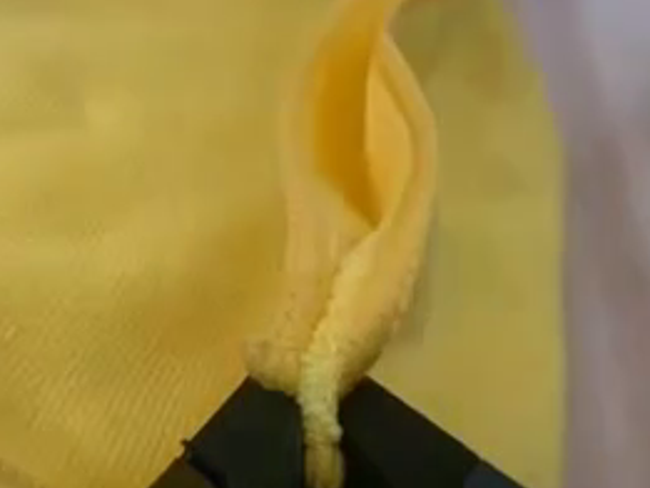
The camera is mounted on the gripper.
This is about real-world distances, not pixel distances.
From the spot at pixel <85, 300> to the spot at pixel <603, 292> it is 0.168 metres.
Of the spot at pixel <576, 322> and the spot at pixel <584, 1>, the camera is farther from the spot at pixel <584, 1>.
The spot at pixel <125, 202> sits 0.181 metres from the camera.
